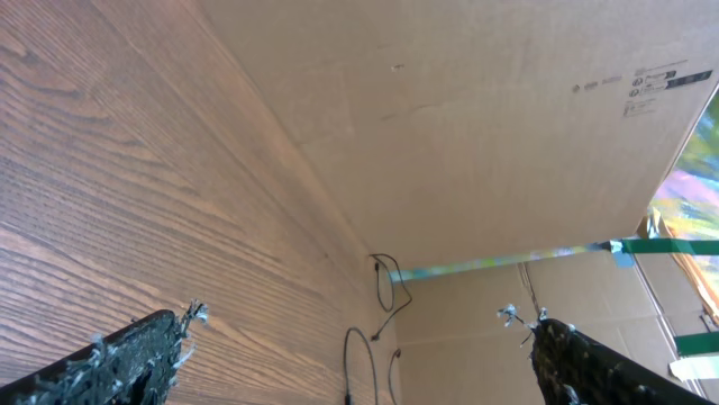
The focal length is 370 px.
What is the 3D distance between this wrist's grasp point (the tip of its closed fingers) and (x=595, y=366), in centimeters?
5.3

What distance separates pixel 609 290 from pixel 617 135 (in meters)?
0.563

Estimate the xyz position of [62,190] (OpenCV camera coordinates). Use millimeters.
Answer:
(-212, -9, 257)

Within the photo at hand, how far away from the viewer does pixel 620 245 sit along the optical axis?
112.7cm

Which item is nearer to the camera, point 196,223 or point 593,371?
point 593,371

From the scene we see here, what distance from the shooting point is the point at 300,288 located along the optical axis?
1.936 ft

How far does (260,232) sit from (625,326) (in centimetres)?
105.8

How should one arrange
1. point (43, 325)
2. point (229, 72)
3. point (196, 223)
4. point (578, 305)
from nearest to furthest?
point (43, 325)
point (196, 223)
point (229, 72)
point (578, 305)

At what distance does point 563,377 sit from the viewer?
8.2 centimetres

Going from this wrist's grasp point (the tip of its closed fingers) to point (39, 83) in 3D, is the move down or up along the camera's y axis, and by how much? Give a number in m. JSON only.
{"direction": "up", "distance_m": 0.119}

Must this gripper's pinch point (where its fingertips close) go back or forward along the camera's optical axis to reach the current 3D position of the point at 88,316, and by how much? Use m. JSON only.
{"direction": "forward", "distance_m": 0.161}

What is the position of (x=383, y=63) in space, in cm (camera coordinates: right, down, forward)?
(3.7, -22.2, 57.9)

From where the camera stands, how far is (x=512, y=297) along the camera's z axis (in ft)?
3.768

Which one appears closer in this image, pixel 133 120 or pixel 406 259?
pixel 133 120

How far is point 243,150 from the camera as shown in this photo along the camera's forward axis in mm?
510

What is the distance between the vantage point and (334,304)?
2.358 feet

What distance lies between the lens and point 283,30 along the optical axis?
524mm

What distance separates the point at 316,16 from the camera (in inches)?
20.00

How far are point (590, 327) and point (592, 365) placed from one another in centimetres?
118.5

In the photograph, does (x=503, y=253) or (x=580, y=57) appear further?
(x=503, y=253)

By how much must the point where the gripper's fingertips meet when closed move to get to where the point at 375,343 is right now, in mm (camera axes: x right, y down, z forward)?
(40, 326, 843)

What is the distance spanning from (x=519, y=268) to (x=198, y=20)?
1122 mm

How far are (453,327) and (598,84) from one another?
2.651 ft

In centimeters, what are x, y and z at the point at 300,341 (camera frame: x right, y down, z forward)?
(-9.1, 20.9, 55.3)

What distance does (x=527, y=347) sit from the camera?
3.490ft

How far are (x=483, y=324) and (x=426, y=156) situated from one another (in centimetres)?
64.5

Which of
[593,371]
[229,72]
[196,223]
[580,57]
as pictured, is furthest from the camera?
[580,57]
